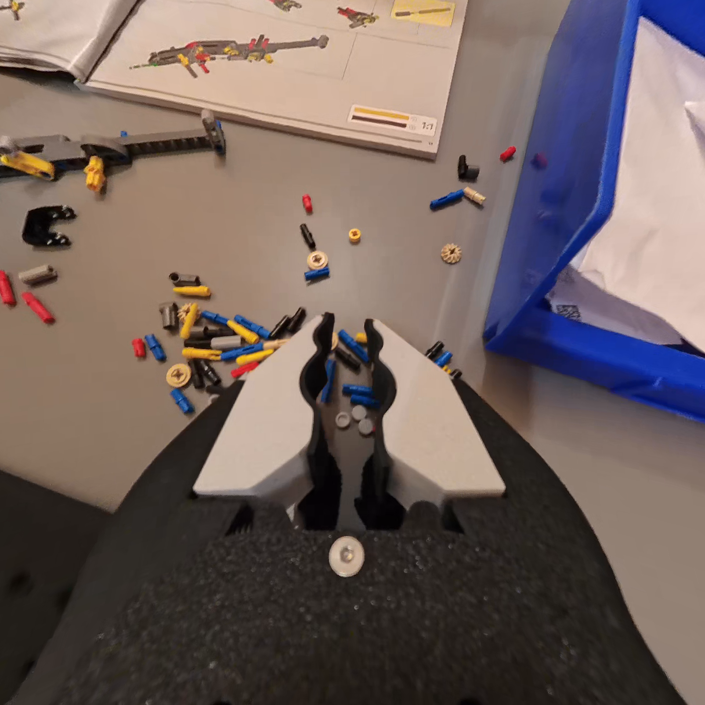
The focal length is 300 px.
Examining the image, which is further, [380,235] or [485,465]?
[380,235]

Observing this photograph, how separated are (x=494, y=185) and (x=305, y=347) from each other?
0.618 ft

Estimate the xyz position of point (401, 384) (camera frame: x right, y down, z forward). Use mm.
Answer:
(15, 10, 93)

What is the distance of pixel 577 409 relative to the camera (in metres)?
0.16

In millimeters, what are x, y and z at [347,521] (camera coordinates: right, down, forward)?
(-2, 84, 148)

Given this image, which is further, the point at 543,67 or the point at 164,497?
the point at 543,67

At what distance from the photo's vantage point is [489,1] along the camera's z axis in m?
0.26

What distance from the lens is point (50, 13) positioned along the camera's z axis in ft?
0.76

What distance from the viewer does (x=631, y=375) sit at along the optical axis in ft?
0.41

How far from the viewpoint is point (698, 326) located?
0.412ft

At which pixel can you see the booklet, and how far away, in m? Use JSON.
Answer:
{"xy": [305, 76], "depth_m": 0.226}

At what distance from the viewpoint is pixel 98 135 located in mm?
212

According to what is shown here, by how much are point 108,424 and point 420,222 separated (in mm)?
219

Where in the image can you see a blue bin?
[572,267]

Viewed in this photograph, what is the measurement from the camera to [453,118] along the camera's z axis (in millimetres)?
221

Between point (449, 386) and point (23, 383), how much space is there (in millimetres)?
224

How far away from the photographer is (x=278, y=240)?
7.53 inches

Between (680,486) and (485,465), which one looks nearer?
(485,465)

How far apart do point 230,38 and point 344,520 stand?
35.6 cm
